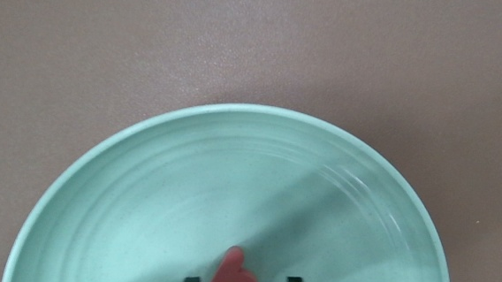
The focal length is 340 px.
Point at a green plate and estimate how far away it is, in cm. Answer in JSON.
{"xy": [111, 189], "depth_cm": 15.2}
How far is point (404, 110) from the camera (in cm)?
17.1
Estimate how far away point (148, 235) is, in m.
0.162
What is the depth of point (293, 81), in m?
0.164
